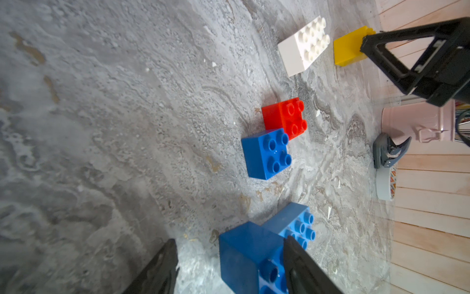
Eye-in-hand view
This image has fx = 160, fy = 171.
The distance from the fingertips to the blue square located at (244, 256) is 12 millimeters.
